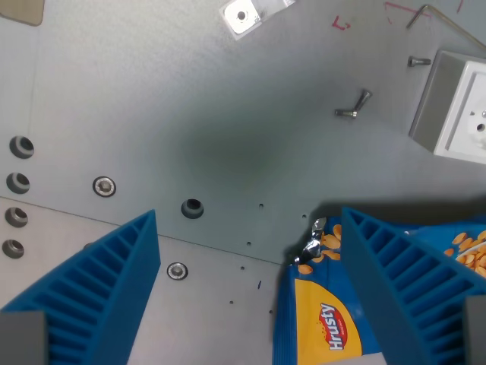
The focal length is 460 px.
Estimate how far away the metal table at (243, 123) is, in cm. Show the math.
True span: about 17.3 cm
Endpoints: (243, 38), (243, 254)
Apparent span = 254 - 38 = 216 px
Distance = focal length * true span / apparent span = 460 * 17.3 / 216 = 36.8 cm
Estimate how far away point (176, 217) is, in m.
0.375
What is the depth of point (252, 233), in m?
0.381
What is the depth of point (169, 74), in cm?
32.6
